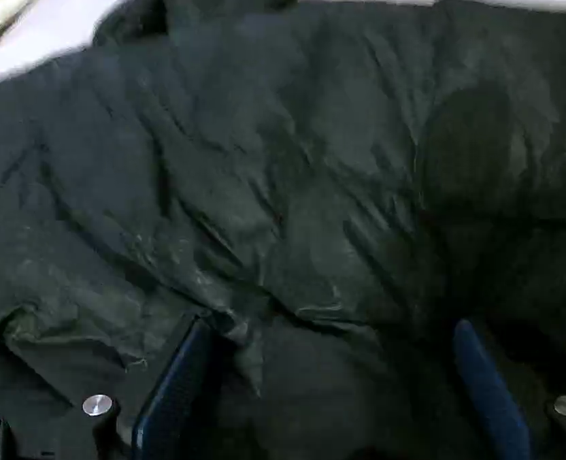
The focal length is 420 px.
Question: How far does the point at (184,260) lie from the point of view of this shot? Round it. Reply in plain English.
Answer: I'd say 14 cm.

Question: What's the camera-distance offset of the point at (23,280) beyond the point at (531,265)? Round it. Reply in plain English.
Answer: Around 4 cm deeper.

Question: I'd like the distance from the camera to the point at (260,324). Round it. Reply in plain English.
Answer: Estimated at 13 cm.

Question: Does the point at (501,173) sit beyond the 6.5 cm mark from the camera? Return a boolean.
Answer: true

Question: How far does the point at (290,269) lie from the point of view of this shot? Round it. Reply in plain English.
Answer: Approximately 13 cm.

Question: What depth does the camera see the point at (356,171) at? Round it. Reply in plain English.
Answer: I'd say 13 cm.

